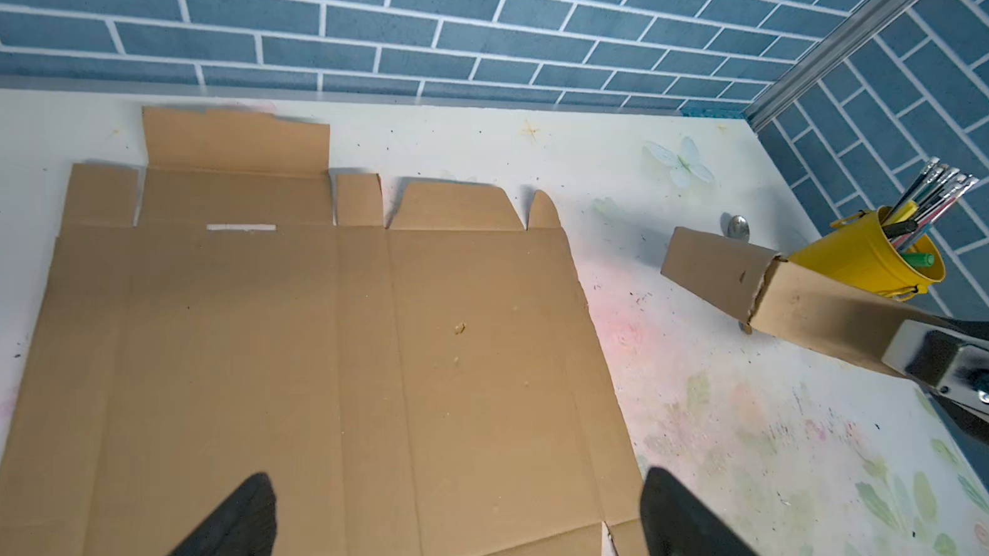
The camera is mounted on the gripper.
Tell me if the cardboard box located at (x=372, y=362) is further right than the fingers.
nope
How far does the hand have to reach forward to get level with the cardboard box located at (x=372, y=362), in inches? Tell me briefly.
Roughly 8.6 inches ahead of the tips.
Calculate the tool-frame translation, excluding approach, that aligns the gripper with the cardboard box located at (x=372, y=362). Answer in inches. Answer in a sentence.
It's 2.6 inches left and 6.2 inches down in the gripper's frame.
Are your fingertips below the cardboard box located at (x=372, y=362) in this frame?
Yep.
